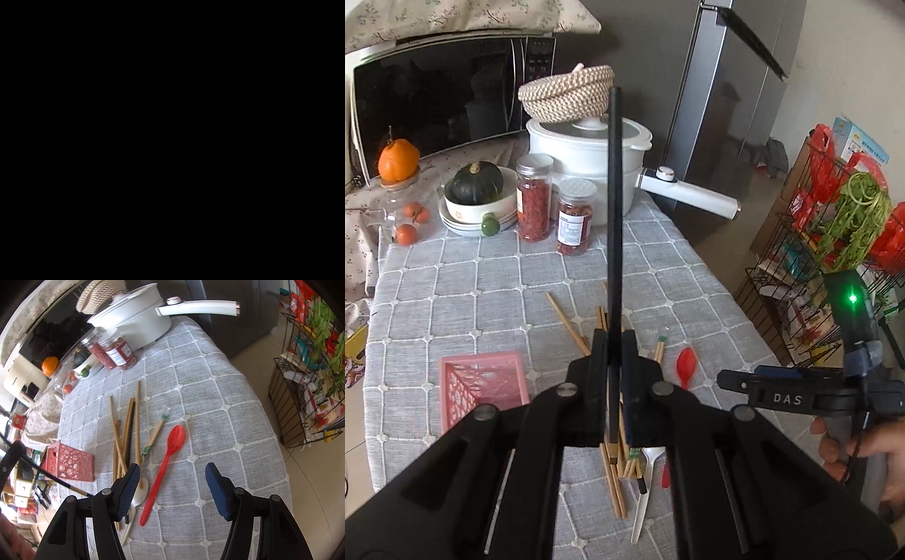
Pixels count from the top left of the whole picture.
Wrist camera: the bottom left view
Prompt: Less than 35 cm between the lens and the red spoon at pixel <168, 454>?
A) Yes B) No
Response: A) Yes

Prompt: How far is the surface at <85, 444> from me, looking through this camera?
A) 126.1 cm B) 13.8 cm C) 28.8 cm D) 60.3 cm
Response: C) 28.8 cm

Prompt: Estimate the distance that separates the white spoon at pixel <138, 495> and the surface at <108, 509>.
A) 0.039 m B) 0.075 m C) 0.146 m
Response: C) 0.146 m

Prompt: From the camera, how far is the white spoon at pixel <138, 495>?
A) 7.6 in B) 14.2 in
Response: A) 7.6 in

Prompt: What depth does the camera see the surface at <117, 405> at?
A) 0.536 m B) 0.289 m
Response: B) 0.289 m

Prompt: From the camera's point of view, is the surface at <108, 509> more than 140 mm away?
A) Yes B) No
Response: B) No

